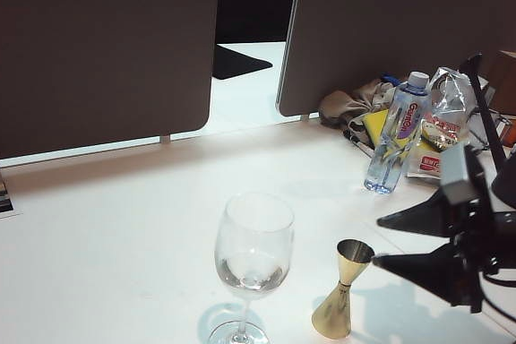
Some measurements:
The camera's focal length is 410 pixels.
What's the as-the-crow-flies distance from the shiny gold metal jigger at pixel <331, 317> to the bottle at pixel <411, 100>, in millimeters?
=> 426
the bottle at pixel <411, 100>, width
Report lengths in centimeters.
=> 6.4
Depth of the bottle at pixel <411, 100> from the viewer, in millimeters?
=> 717
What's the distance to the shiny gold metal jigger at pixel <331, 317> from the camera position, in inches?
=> 20.3
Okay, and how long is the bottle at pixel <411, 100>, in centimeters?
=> 24.1
